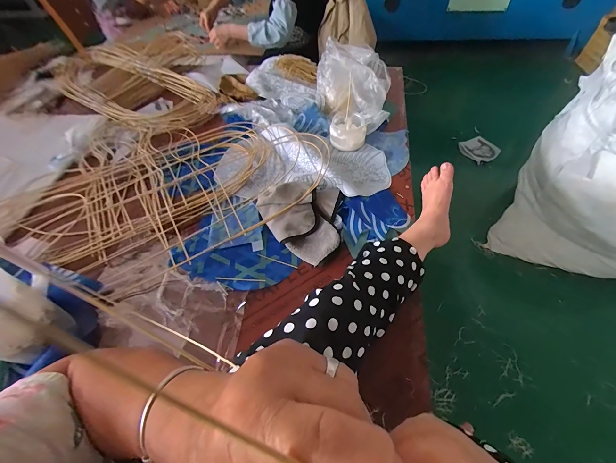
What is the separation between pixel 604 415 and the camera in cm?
100.7

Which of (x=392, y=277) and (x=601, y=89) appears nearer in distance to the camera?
(x=392, y=277)

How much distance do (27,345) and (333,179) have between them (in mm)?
722

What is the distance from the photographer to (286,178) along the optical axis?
2.640 ft

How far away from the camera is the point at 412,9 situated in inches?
83.57

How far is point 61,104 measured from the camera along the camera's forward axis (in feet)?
4.475

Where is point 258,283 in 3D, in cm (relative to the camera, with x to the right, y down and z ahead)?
(-11.2, 12.0, 65.9)

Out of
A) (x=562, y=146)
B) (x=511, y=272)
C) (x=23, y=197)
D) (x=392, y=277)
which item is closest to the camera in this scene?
(x=392, y=277)

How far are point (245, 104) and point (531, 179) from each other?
1.317m

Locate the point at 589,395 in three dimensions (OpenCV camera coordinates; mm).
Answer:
(1063, 615, 1029)

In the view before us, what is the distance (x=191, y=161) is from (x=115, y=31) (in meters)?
1.571

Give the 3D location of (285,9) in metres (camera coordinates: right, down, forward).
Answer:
(-0.097, -0.980, 1.241)

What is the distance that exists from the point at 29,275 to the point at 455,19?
9.594 feet

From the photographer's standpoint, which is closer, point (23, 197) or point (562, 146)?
point (23, 197)

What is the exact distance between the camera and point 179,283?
2.252 feet

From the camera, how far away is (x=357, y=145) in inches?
34.01

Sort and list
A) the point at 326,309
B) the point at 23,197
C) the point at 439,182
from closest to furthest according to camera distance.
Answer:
the point at 326,309, the point at 439,182, the point at 23,197

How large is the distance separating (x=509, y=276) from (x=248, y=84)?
1.628m

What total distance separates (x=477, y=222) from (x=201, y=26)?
6.521ft

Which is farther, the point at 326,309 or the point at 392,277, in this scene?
the point at 392,277

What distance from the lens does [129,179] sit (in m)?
0.933

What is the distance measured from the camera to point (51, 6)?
167.5 centimetres

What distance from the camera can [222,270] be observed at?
2.286ft
